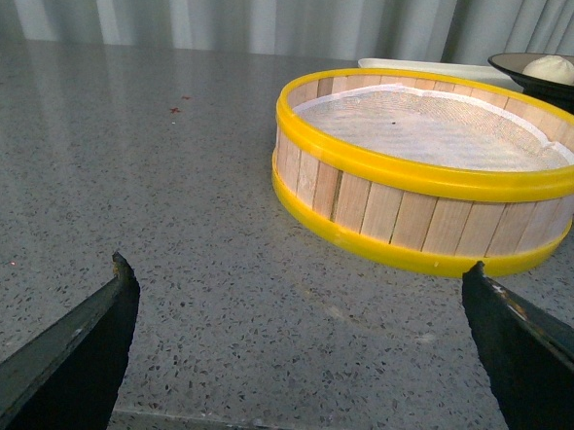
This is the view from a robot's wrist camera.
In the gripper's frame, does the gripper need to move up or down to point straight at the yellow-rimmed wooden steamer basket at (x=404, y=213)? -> Go down.
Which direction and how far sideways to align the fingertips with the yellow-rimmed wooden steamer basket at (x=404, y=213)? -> My estimate is 6.6 centimetres right.
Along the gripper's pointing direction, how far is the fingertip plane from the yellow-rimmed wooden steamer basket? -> Approximately 9.9 centimetres.
